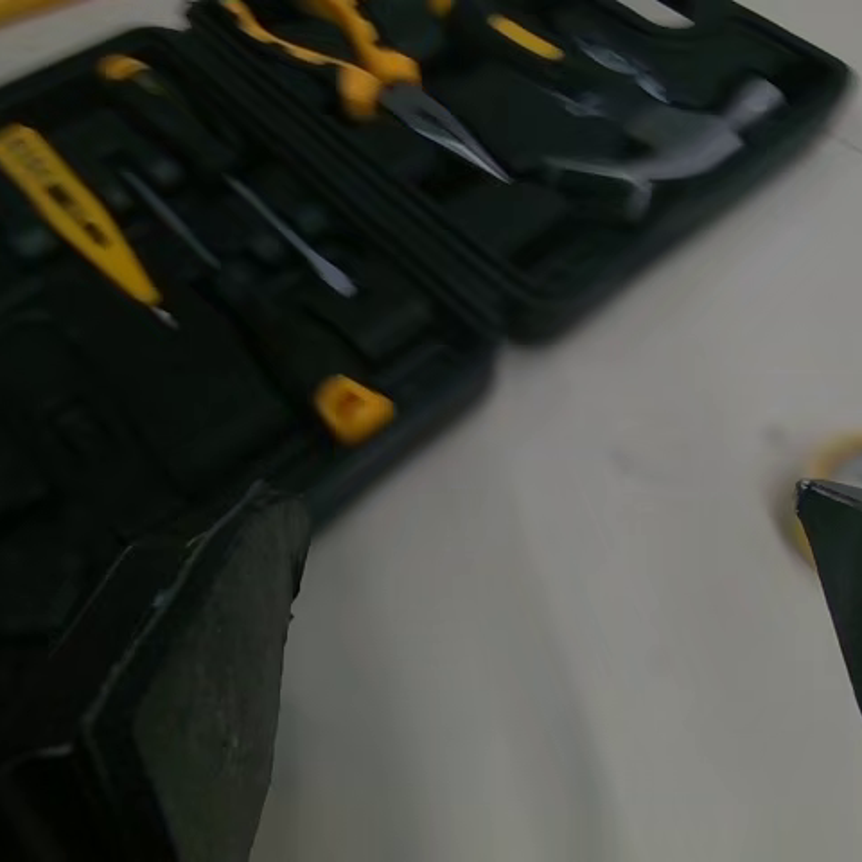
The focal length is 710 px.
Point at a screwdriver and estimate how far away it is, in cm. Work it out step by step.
Position in the image: (18, 151)
Endpoints: (68, 243), (106, 210)
Size in the image = sqrt((106 - 68)^2 + (243 - 210)^2) = 50 px
True size ≈ 1.9 cm
Depth = focal length * true size / size in the image = 710 * 1.9 / 50 = 27.0 cm
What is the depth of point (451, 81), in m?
0.28
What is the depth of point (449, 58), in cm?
29.3
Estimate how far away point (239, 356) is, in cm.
22.3
